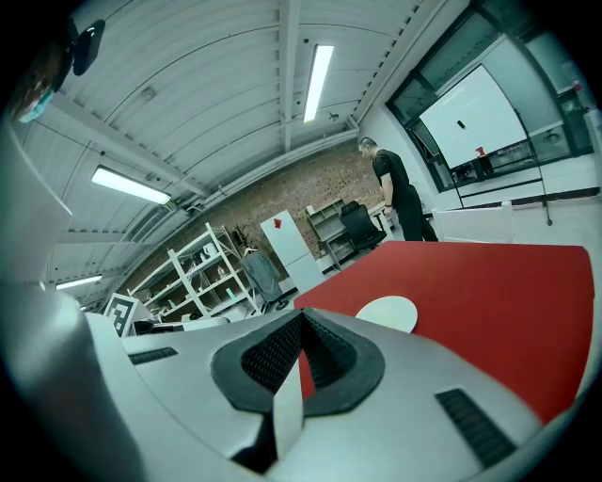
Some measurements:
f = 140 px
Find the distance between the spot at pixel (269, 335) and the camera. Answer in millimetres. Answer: 68
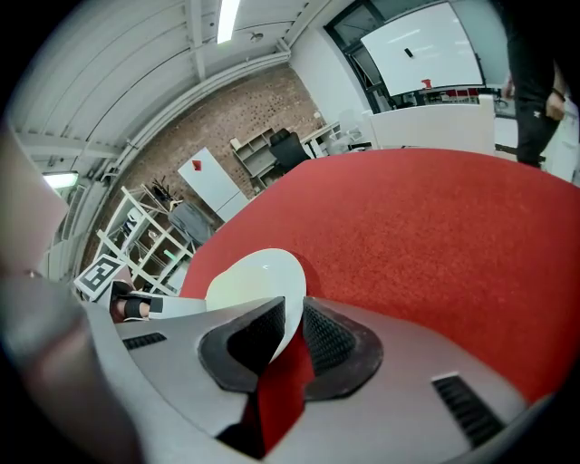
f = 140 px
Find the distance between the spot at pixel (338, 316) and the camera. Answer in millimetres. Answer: 74
